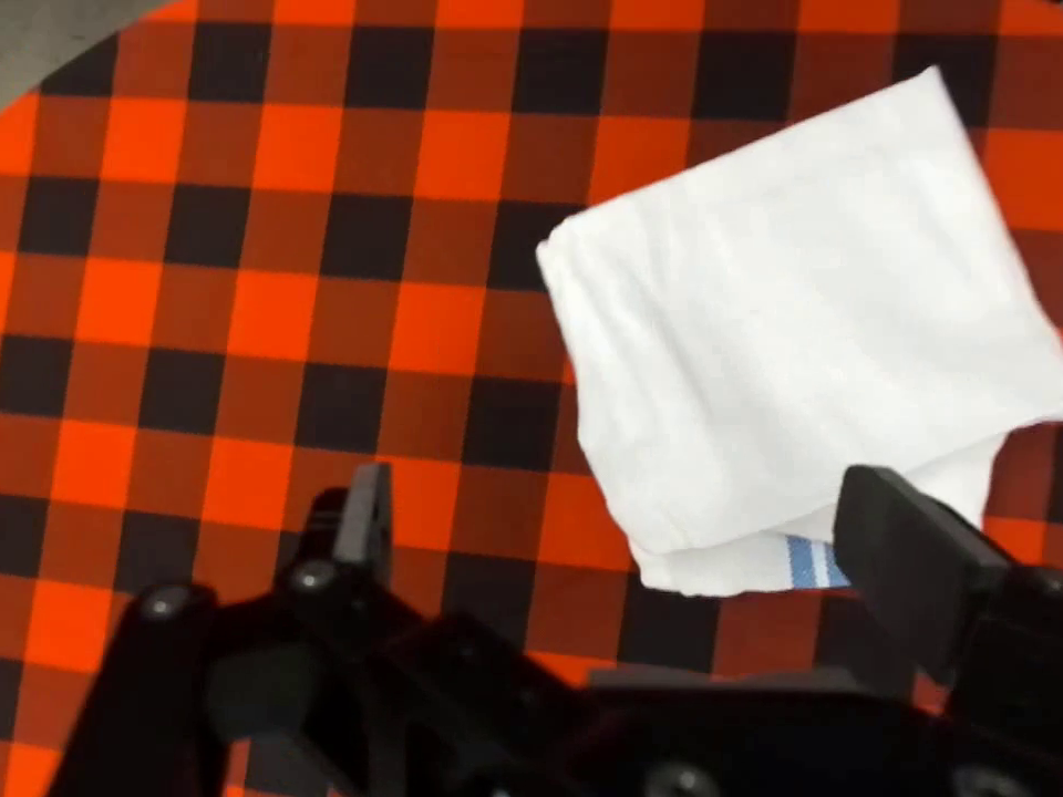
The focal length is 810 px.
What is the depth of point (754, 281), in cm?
35.4
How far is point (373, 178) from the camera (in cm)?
39.5
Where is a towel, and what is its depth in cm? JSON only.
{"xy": [808, 333], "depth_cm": 35.3}
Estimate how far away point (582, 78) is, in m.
0.380
